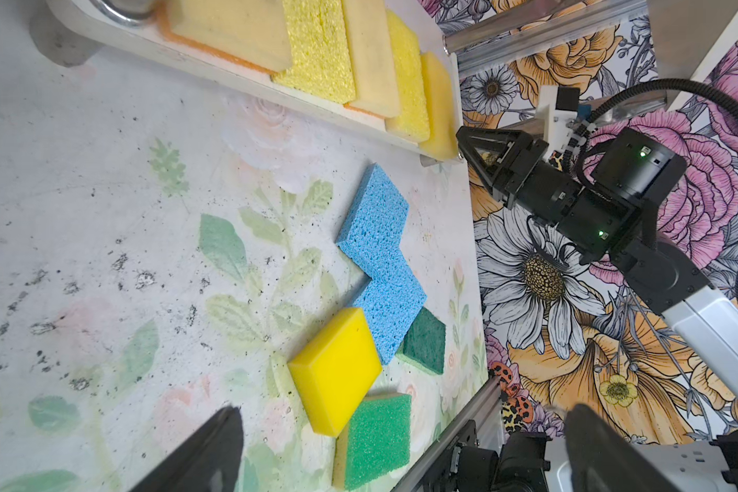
Distance from the fingertips to the thick yellow sponge @ x=336, y=368: 23 cm.
To point right at the pale yellow sponge @ x=319, y=74, the image-frame shift for the gripper is up.
The sideways correction needed to align the end effector with the pale yellow sponge @ x=319, y=74 is 6 cm left.
Along where the gripper points, the separation between its tips and the pale yellow sponge @ x=319, y=74 is 21 cm.
